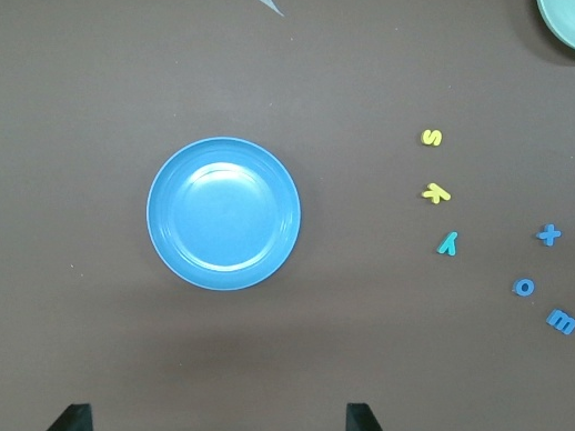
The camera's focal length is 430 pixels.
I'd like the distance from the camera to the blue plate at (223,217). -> The depth is 57.2 centimeters.
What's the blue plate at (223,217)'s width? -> That'd be about 19.7 centimeters.
